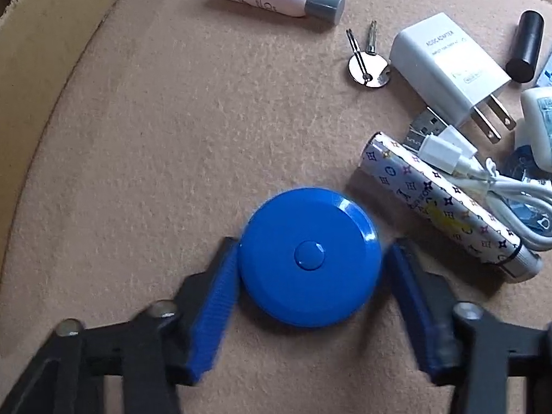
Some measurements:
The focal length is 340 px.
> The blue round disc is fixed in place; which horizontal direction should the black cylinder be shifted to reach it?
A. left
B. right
A
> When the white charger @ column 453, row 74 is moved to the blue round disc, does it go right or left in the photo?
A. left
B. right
A
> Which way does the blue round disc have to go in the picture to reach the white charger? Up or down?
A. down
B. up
B
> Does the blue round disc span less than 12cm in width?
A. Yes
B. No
A
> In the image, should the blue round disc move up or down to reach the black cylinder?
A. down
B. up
B
